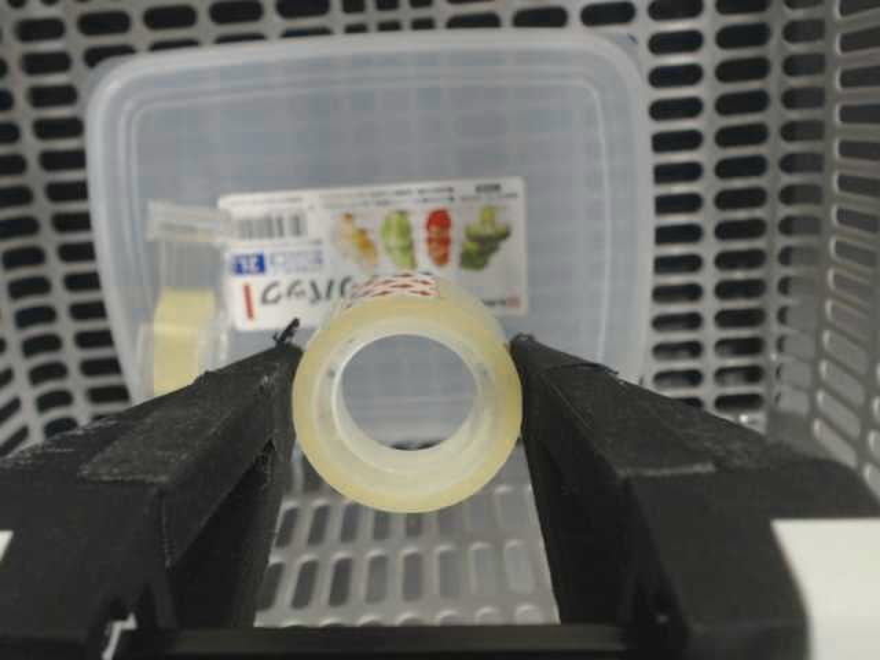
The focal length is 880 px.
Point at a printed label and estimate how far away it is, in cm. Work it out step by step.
Pixel: (304, 246)
Endpoints: (226, 263), (524, 245)
Span in the image = √((524 - 226)² + (263 - 245)²) = 299 px
Real span ≈ 11.5 cm
Depth = focal length · real span / span in the image = 880 · 11.5 / 299 = 33.8 cm
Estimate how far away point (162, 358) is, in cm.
31.2
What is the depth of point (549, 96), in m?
0.32
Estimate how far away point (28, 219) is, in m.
0.34
